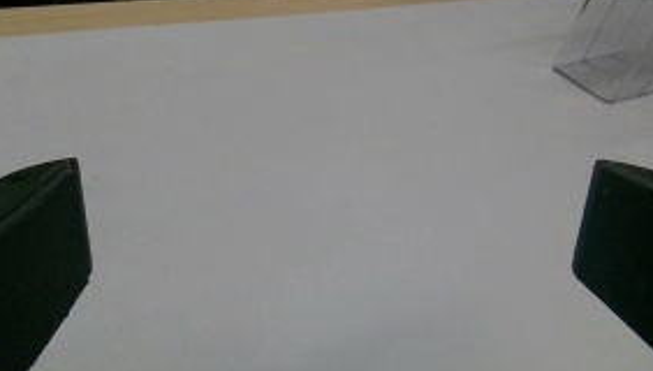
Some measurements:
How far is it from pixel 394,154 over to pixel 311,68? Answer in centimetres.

10.7

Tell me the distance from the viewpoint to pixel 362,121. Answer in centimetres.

33.3

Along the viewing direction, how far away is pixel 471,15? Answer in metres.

0.507

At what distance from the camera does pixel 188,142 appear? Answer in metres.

0.287

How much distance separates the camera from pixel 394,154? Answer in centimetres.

31.3

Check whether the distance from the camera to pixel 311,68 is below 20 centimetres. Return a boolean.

false

